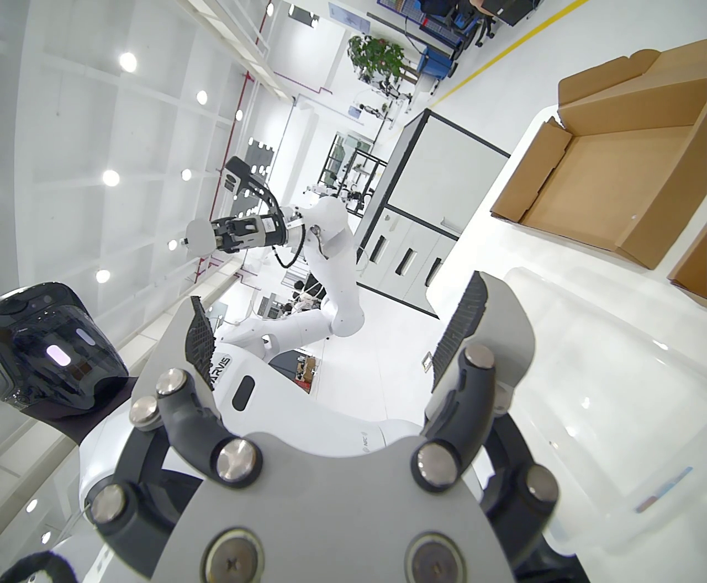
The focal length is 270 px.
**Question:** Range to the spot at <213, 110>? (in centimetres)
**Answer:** The spot at <213, 110> sits about 440.4 cm away.

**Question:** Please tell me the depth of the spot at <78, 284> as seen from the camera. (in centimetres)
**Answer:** About 331.7 cm from the camera.

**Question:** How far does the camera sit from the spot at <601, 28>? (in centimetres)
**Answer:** Approximately 137.9 cm.

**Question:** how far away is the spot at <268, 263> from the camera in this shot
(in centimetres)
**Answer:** Close to 591.1 cm.

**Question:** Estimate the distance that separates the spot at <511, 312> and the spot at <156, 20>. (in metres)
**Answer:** Just about 4.717 m.

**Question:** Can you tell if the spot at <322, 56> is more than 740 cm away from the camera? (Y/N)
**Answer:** N

